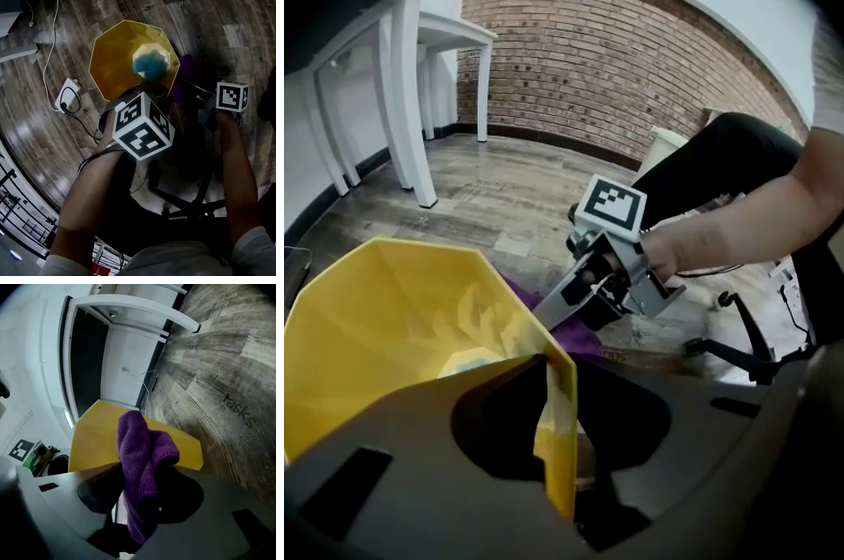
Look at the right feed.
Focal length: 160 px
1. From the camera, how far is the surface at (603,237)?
15.1 cm
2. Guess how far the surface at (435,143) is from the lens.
79.2 cm
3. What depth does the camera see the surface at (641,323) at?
43.5 cm
